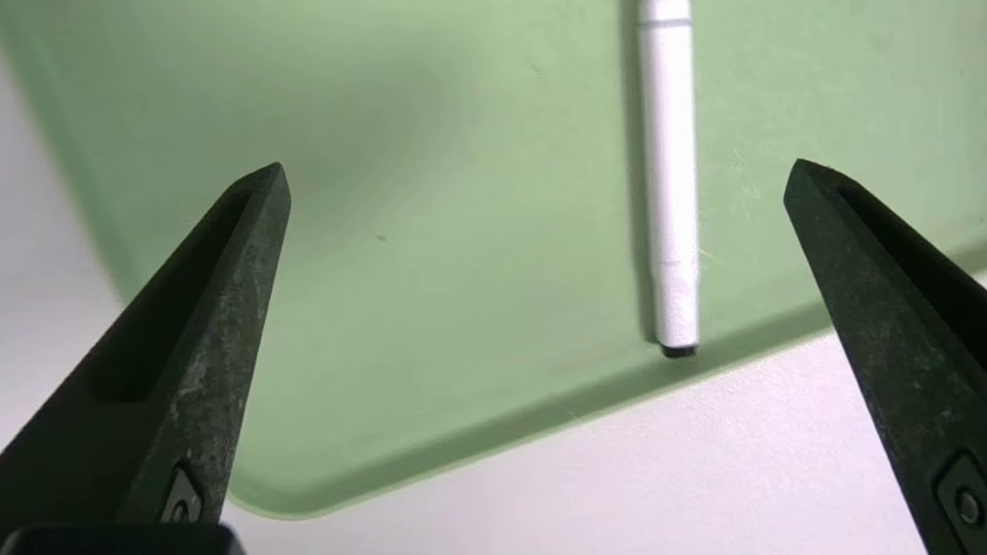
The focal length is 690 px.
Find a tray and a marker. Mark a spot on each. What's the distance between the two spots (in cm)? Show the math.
Tray: at (233, 91), depth ≈ 23.1 cm
Marker: at (667, 131), depth ≈ 22.7 cm
Offset across the image ≈ 14.6 cm
Depth offset = 23.1 - 22.7 = 0.4 cm
Distance = sqrt(offset across the image^2 + depth offset^2) = sqrt(14.6^2 + 0.4^2) = 14.6 cm
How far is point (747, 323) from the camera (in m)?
0.252
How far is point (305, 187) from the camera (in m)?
0.238
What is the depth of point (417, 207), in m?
0.241
